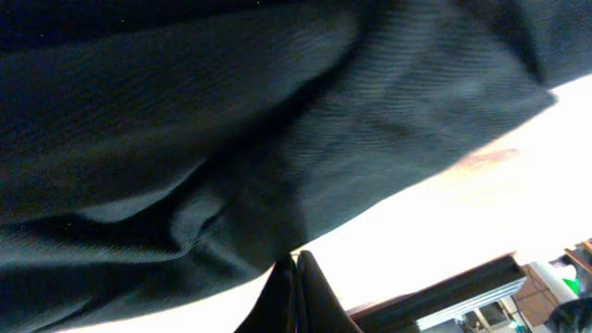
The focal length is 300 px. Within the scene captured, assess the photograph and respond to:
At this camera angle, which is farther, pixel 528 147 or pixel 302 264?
pixel 528 147

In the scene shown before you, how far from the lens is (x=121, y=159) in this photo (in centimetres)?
7.7

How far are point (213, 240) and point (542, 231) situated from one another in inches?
10.42

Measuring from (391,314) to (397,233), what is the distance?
146mm

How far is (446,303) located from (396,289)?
57 millimetres

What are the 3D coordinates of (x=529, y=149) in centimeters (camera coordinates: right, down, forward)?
(11.1, -0.7, 14.0)

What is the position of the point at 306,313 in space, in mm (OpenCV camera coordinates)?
(3, 31, 62)

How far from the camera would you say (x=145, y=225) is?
0.342 feet

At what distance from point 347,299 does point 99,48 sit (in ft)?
0.760

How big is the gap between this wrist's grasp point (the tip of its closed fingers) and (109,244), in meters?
0.062

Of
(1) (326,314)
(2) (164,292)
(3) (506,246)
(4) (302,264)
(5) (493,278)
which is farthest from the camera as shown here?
(5) (493,278)

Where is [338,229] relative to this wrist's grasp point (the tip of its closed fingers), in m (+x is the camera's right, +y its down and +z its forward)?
(0.022, -0.003, 0.053)

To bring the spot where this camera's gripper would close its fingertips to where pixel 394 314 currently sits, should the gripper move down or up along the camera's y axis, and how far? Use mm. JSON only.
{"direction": "down", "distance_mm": 102}

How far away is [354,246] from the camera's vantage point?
0.168m

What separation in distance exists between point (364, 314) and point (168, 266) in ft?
0.702

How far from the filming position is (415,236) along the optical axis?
180 millimetres

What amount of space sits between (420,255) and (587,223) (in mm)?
173

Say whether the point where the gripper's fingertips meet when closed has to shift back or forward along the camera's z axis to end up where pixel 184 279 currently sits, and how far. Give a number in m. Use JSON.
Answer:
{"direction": "forward", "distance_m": 0.035}

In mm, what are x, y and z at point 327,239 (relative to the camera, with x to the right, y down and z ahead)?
(17, 37, 151)

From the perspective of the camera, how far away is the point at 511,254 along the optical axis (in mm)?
266

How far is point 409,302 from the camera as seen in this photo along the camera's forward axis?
27.4 cm

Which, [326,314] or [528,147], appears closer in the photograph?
[326,314]

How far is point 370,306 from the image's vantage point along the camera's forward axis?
0.266 m

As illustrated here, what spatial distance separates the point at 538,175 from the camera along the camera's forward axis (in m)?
0.163

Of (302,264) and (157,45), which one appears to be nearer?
(157,45)

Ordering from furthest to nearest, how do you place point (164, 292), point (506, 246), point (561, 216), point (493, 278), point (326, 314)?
1. point (493, 278)
2. point (506, 246)
3. point (561, 216)
4. point (164, 292)
5. point (326, 314)

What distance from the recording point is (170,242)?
0.359 feet
